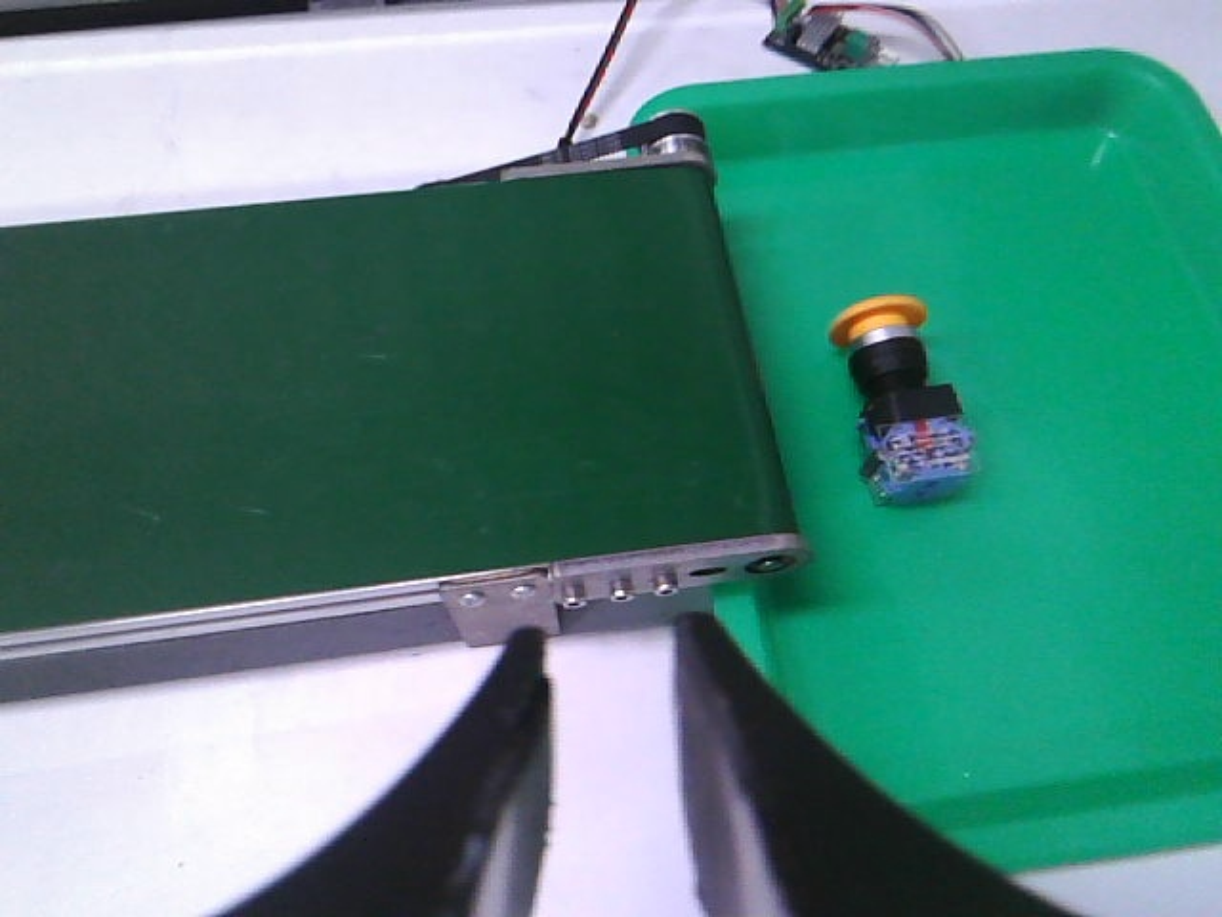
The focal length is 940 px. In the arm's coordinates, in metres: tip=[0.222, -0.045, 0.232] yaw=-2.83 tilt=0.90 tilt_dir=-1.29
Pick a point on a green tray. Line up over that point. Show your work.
Green tray: pixel (1003, 648)
Spot straight below the gripper: (610, 885)
Error right in the picture ≈ 0.140 m
Error up in the picture ≈ 0.074 m
Picture right, in the arm's axes = (cos(yaw), sin(yaw)) = (cos(-2.83), sin(-2.83)) = (-0.952, -0.307)
Picture up, in the arm's axes = (-sin(yaw), cos(yaw)) = (0.307, -0.952)
Move = error right × picture right + error up × picture up = 0.140 × (-0.952, -0.307) + 0.074 × (0.307, -0.952) = (-0.111, -0.113) m
Goal = tip + move = (0.222, -0.045) + (-0.111, -0.113) = (0.111, -0.158) m
Length of the move = √((-0.111)² + (-0.113)²) = 0.158 m
Lined up to begin with (within 0.02 m)? 0.158 ≥ 0.02, so no
